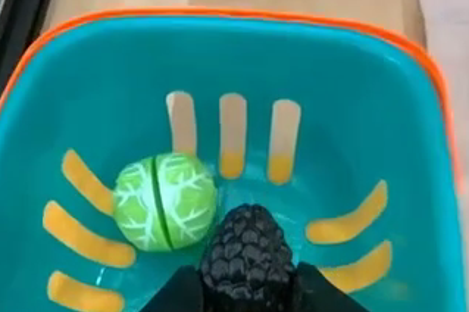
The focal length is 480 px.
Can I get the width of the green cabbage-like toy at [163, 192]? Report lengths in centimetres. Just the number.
4.8
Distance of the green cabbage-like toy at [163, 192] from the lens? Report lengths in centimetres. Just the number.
22.0
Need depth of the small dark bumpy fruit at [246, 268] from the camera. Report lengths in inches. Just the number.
3.9
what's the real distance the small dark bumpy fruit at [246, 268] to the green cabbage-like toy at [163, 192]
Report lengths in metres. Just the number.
0.126
